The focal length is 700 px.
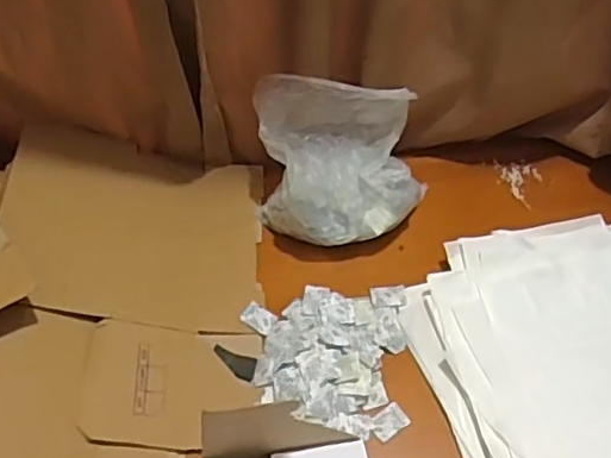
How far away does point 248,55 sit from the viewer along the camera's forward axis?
2.824 ft

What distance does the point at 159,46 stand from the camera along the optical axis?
0.772 metres

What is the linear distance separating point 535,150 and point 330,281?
37.0cm

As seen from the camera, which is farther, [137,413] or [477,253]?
[477,253]

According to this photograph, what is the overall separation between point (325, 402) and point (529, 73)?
465 mm

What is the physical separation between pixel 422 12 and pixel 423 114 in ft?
0.465

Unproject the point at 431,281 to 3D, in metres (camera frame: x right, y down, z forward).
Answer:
(0.149, 0.062, 0.824)

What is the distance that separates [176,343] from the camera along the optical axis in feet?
2.585

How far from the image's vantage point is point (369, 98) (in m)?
0.866

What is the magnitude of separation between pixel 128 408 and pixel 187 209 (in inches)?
11.07

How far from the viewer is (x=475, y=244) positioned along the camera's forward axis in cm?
85.0

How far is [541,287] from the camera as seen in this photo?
2.707ft

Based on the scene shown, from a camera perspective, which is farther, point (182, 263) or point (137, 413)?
point (182, 263)

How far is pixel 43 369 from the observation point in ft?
2.357

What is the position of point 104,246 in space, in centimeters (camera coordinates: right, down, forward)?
(-23.7, 2.1, 83.2)

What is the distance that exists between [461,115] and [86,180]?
0.489m

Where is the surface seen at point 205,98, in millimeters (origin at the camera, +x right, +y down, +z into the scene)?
(-119, -157, 838)

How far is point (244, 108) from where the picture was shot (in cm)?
92.9

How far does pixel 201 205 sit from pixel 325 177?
180 millimetres

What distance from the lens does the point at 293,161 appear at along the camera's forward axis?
83.3cm

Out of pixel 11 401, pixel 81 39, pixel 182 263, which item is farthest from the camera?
pixel 182 263

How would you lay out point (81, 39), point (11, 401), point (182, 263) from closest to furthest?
point (11, 401)
point (81, 39)
point (182, 263)

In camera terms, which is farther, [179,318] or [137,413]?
[179,318]
